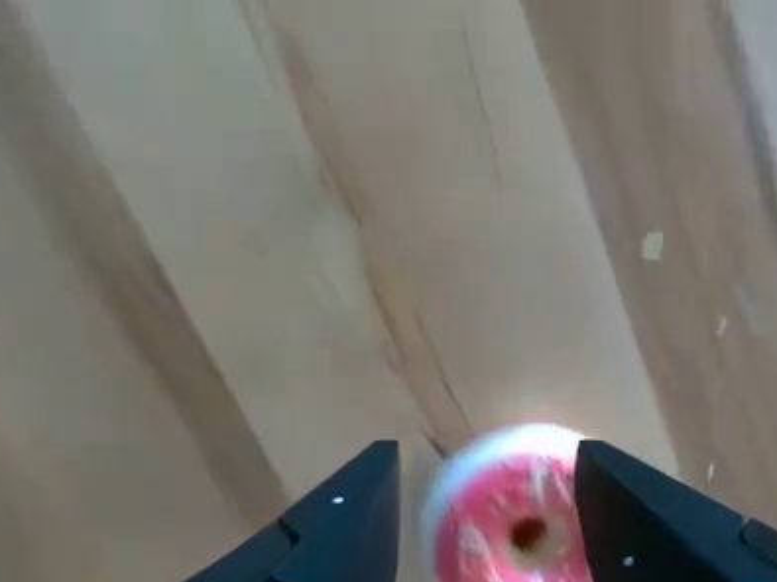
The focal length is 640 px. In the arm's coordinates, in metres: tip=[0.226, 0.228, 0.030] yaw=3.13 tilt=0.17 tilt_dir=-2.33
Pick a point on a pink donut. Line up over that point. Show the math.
Pink donut: pixel (516, 531)
Spot straight below the gripper: (465, 401)
Error right in the image ≈ 0.009 m
Error up in the image ≈ -0.027 m
Image right, in the arm's axes = (cos(yaw), sin(yaw)) = (cos(3.13), sin(3.13)) = (-1.000, 0.012)
Image up, in the arm's axes = (-sin(yaw), cos(yaw)) = (-0.012, -1.000)
Move = error right × image right + error up × image up = 0.009 × (-1.000, 0.012) + (-0.027) × (-0.012, -1.000) = (-0.009, 0.027) m
New position = tip + move = (0.226, 0.228) + (-0.009, 0.027) = (0.217, 0.255) m
Length of the move = √((-0.009)² + 0.027²) = 0.028 m
Lined up already (within 0.02 m)? 0.028 ≥ 0.02, so no
